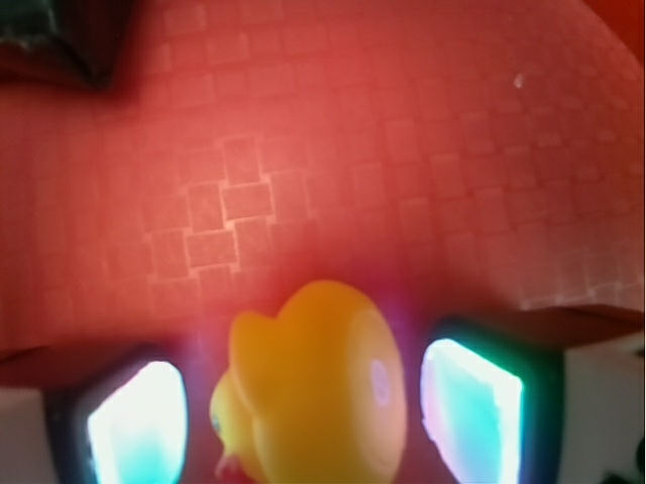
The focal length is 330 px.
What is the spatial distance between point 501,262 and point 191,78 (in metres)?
0.078

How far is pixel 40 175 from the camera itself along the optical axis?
6.8 cm

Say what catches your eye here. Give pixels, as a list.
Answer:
- duck [313,389]

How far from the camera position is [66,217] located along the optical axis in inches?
2.69

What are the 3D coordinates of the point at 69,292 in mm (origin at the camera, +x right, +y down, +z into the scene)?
(-50, 10, 68)

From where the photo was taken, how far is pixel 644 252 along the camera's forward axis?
0.071 metres

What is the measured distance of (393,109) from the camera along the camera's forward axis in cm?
7.1

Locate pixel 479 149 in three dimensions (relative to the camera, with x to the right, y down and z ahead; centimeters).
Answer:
(3.8, -2.1, 7.1)

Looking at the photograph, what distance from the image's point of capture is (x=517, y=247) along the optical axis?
7.0cm

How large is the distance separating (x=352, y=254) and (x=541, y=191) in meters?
0.045

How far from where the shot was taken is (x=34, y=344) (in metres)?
0.067

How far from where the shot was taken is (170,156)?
6.9 cm

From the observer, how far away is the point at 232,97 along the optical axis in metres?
0.070

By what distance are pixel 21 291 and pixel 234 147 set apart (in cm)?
5.6

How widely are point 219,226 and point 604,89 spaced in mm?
97
